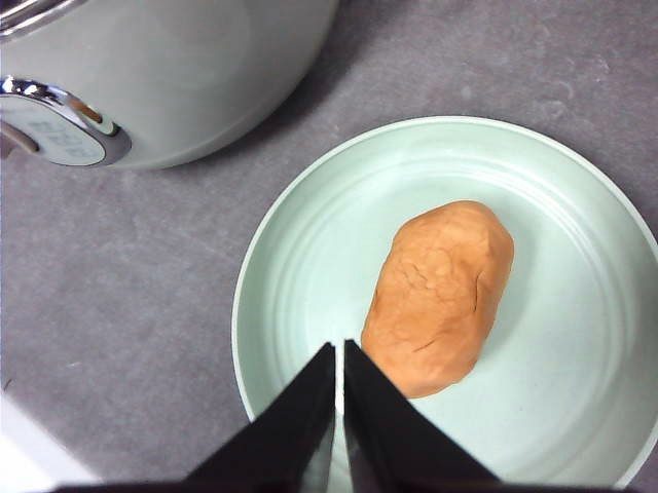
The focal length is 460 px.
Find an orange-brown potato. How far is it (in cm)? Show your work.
Pixel: (446, 267)
Edges: (378, 279), (494, 316)
Span in pixels = sqrt((494 - 378)^2 + (316 - 279)^2) = 122 px
Real span ≈ 5.0 cm
Depth = focal length * real span / span in pixels = 460 * 5.0 / 122 = 18.9 cm
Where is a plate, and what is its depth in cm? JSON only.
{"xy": [556, 405], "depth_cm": 21.1}
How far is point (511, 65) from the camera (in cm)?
26.5
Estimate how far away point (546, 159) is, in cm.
22.5
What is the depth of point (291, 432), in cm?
8.0
